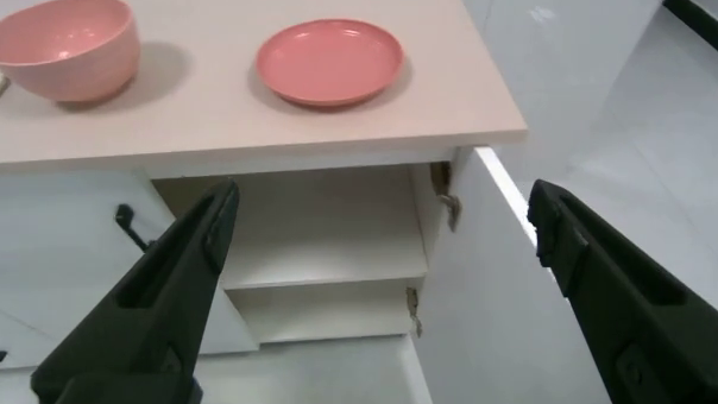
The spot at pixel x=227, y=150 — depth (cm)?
approx. 37.5 centimetres
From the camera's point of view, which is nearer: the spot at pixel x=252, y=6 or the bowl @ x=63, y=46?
the bowl @ x=63, y=46
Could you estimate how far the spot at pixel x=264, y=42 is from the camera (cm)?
approx. 46.1 centimetres
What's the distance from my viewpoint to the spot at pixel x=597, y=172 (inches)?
approx. 54.1 inches
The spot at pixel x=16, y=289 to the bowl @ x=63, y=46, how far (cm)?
approx. 41.8 centimetres
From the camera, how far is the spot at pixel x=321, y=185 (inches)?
approx. 32.3 inches
